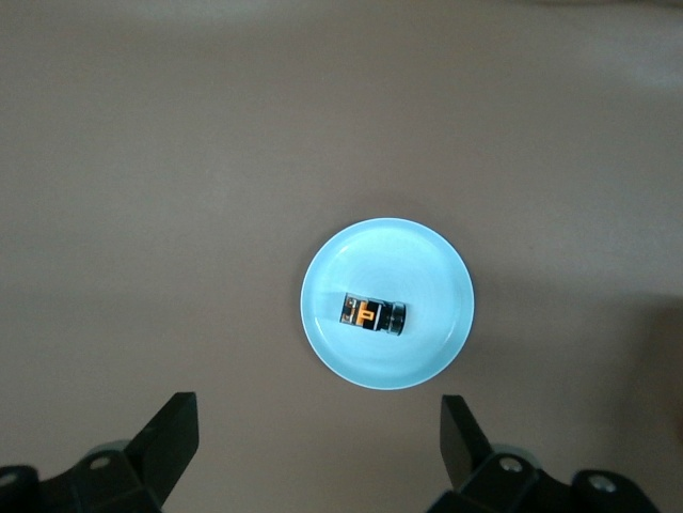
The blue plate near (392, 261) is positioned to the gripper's right.
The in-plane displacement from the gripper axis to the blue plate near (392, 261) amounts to 6.2 cm to the right and 3.6 cm up.
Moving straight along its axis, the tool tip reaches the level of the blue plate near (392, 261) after 29.7 cm.
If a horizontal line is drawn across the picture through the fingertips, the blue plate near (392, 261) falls above it.
